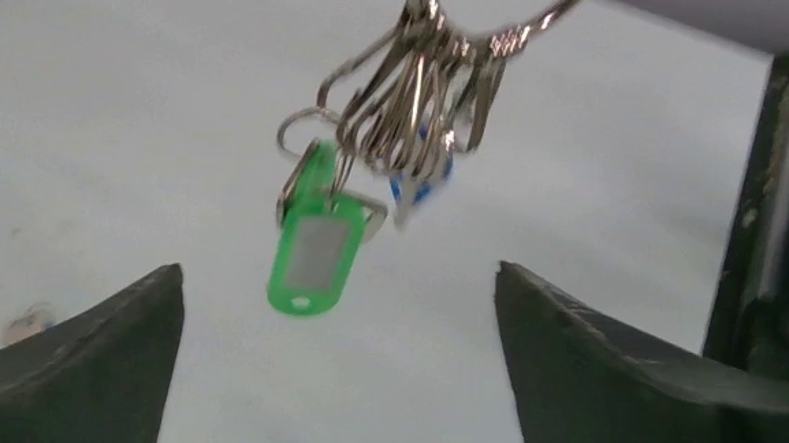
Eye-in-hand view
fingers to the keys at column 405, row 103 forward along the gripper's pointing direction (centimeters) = 2.3
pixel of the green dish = not in this picture
